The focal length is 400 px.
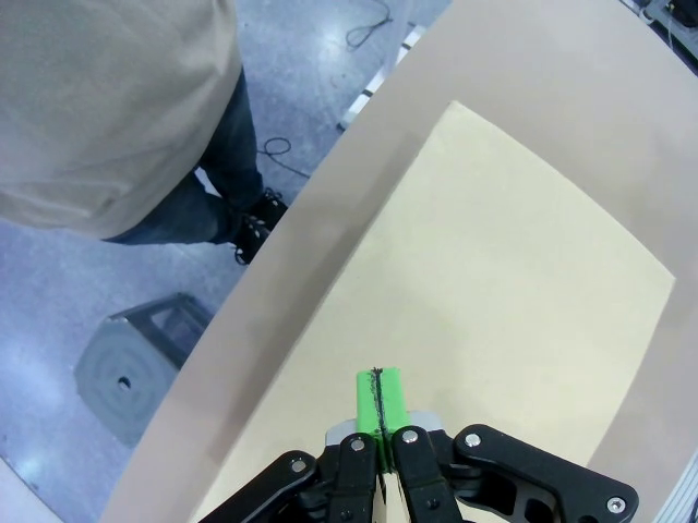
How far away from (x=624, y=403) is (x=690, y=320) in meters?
0.145

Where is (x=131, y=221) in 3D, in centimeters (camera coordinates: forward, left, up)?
(44.8, 27.5, 5.8)

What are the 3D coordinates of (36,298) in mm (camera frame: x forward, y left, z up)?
(1248, 1265, -122)

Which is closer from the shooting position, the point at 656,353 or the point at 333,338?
the point at 333,338

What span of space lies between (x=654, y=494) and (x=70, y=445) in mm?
1814

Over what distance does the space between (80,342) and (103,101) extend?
135.4 centimetres

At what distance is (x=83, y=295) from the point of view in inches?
49.45

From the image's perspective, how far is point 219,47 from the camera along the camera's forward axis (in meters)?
0.367

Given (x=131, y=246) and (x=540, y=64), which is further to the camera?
(x=131, y=246)

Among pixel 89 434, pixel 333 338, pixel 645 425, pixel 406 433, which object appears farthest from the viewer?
pixel 89 434

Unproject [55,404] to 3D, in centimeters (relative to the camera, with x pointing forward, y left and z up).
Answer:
(122.0, 118.8, -55.4)

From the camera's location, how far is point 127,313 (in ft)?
2.733

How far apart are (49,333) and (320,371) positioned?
1.574 meters

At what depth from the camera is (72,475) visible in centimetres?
120.2

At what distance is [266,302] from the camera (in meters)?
0.331

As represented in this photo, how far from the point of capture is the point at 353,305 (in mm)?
212

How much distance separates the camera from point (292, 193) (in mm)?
1241

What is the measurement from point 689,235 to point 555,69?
0.866 ft

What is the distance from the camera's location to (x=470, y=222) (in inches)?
8.59

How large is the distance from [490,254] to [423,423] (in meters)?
0.131

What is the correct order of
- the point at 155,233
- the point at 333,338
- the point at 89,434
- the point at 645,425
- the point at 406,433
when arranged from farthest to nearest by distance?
the point at 89,434, the point at 155,233, the point at 645,425, the point at 333,338, the point at 406,433

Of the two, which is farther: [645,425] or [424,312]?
[645,425]

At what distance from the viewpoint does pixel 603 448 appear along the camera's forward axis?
0.339 metres
